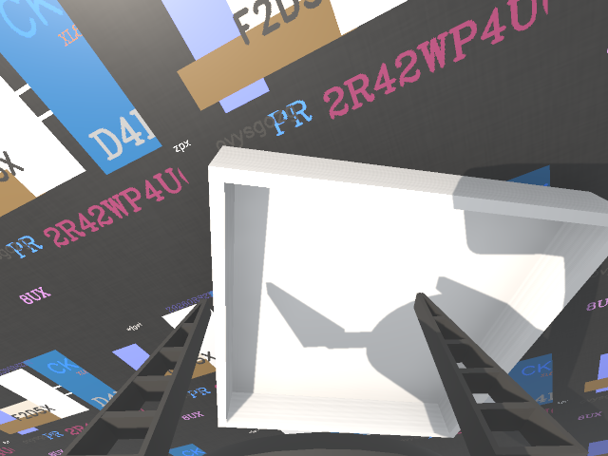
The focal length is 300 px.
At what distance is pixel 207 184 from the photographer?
13.9cm

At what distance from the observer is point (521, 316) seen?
0.558ft

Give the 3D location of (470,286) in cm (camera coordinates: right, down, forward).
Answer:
(9.7, 3.4, 17.3)

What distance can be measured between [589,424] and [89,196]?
0.430 m

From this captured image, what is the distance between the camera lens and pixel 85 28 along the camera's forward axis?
0.350 ft

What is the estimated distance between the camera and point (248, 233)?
0.151 meters

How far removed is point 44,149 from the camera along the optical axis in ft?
0.424

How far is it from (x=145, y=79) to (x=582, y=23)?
164 millimetres

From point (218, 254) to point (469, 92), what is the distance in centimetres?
12.4

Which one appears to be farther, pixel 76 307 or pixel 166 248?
pixel 76 307

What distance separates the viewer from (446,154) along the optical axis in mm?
133

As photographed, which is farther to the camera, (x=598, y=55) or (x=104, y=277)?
(x=104, y=277)

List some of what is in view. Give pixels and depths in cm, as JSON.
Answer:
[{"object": "tray", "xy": [364, 280], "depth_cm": 16.9}]

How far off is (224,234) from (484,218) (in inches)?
4.96

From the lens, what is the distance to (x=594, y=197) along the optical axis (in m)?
0.138

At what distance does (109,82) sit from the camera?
116 millimetres

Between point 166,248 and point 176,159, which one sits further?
point 166,248

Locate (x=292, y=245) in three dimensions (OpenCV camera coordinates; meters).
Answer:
(-0.006, 0.009, 0.155)
